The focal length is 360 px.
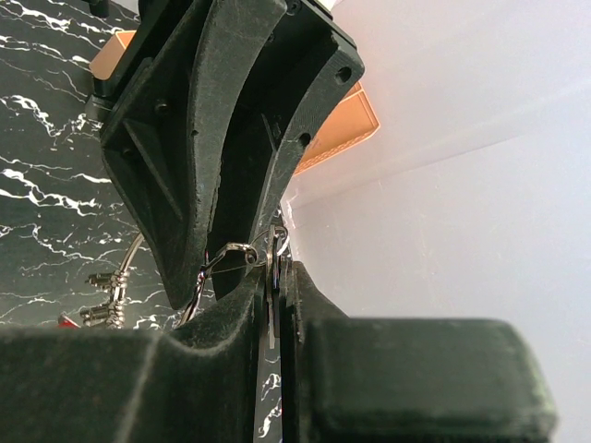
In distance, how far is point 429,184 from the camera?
2.292ft

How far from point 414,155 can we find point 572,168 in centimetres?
25.6

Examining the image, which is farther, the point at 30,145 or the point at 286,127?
the point at 30,145

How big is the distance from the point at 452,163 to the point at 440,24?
0.882ft

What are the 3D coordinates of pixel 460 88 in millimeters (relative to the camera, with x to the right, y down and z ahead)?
(304, -253, 667)

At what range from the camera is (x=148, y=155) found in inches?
5.78

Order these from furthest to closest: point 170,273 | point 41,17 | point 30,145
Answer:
point 41,17 → point 30,145 → point 170,273

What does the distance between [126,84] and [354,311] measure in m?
0.700

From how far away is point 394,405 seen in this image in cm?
3.6

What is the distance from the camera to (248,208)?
0.160m

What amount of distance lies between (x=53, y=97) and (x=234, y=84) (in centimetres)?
51.2

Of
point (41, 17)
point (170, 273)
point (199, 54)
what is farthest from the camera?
point (41, 17)

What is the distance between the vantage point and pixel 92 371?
0.118 ft

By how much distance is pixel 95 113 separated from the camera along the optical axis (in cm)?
15.5

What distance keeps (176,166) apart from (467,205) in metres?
0.627

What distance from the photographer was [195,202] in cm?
13.8

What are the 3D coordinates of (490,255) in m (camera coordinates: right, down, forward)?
(0.343, 0.053, 0.636)

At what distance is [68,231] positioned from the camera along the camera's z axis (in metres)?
0.474

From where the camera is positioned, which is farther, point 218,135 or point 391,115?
point 391,115

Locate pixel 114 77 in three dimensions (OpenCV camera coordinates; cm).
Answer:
(-7.8, -6.3, 15.5)

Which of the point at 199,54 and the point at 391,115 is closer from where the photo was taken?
the point at 199,54

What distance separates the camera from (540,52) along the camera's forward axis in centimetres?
59.6

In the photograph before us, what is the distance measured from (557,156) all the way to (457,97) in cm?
19.7
